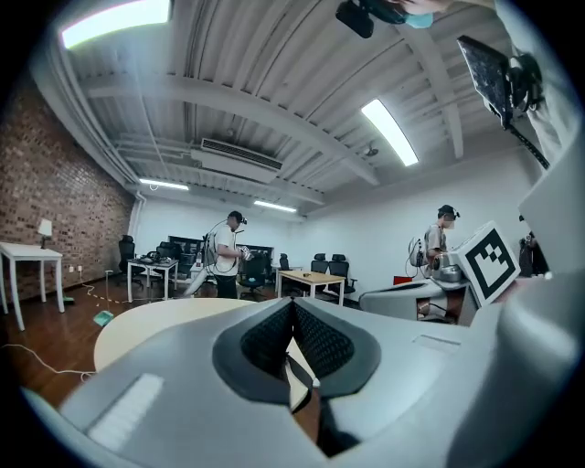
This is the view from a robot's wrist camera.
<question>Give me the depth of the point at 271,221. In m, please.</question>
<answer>5.092 metres</answer>
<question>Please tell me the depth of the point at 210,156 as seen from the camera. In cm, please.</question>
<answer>202.0 centimetres</answer>
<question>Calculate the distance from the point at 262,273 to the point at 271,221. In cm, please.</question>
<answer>228.6 centimetres</answer>
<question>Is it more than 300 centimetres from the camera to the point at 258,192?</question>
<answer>Yes</answer>
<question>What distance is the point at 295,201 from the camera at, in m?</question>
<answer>4.877 metres</answer>
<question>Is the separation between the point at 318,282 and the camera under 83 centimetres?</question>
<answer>No</answer>
